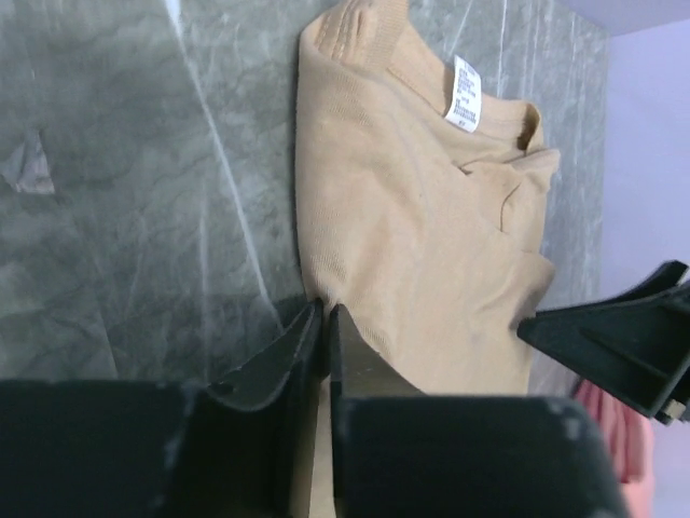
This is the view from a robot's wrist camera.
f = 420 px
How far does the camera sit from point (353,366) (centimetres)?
9.0 cm
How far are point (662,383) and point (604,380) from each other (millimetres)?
27 mm
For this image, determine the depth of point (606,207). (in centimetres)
56.3 cm
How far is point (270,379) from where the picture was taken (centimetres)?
8.2 cm
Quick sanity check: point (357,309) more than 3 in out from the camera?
Yep
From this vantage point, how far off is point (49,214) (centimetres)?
8.8 cm
